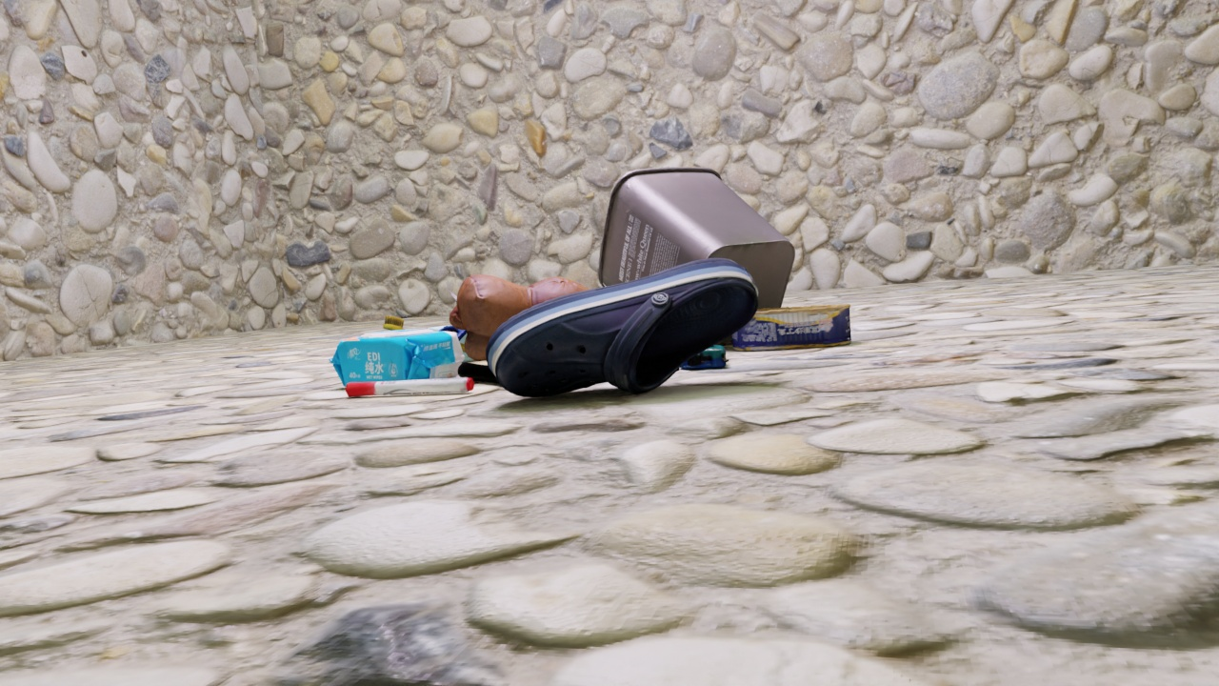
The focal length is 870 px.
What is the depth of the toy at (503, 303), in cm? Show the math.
Edge pixels: (465, 353), (571, 280)
Actual size ≈ 16.9 cm
Size in pixels = √((571 − 465)² + (353 − 280)²) = 129 px
Depth = focal length × actual size ÷ size in pixels = 870 × 16.9 ÷ 129 = 114.0 cm
